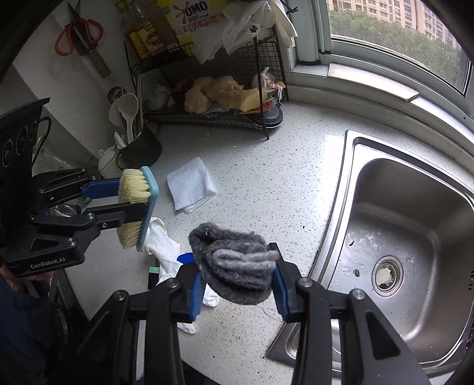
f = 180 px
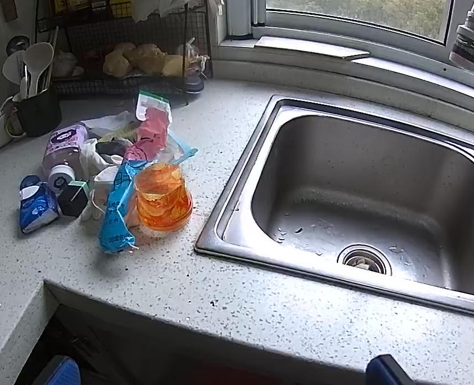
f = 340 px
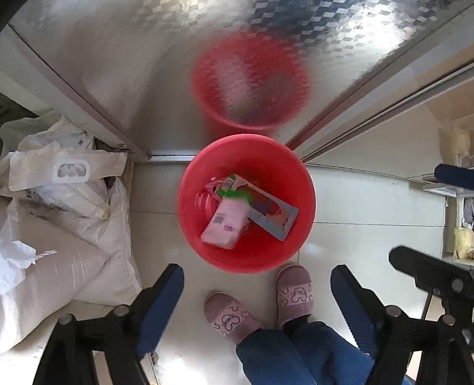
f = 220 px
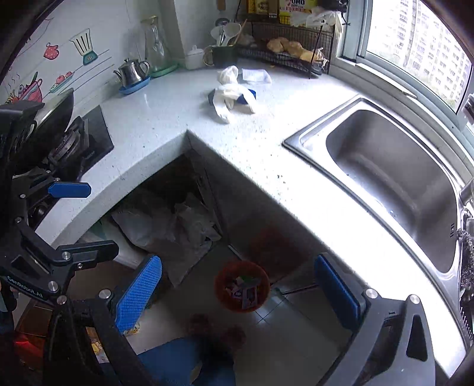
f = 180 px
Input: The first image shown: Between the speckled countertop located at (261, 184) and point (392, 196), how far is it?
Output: Roughly 317mm.
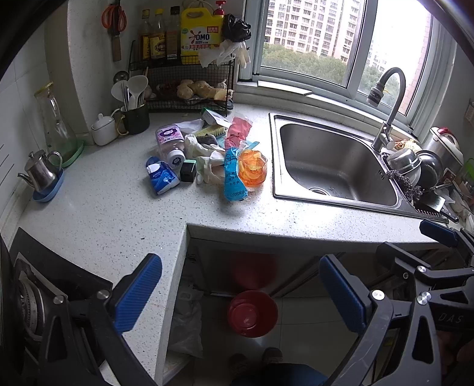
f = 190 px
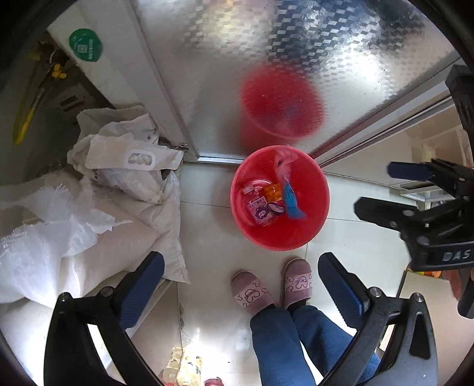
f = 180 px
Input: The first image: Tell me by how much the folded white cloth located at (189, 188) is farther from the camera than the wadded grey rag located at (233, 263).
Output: Just about 223mm.
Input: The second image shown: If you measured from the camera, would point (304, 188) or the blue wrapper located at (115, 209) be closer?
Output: The blue wrapper located at (115, 209) is closer to the camera.
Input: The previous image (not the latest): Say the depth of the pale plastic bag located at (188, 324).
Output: The depth is 652mm.
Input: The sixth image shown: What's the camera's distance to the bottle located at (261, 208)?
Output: Close to 450mm.
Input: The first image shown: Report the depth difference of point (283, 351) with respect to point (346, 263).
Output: Depth difference is -188mm.
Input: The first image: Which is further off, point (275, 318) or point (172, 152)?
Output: It would be point (172, 152).
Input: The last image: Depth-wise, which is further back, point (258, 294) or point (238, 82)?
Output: Point (258, 294) is more distant.
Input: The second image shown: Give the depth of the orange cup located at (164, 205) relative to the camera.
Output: 347mm from the camera.
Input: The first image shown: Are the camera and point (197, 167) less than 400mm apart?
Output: yep
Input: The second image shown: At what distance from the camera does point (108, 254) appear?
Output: The depth is 350mm.
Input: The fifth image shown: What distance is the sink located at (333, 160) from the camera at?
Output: I'd say 695mm.
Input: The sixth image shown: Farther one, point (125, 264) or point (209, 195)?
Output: Point (209, 195) is further.
